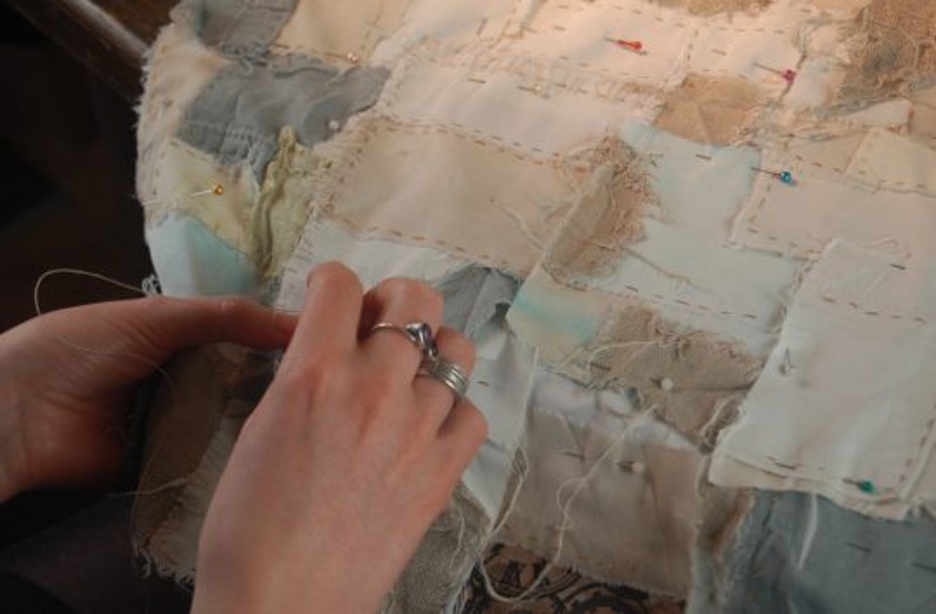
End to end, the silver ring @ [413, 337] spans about 0.9 inches.
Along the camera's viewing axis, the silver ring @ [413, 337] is 16.5 inches out.
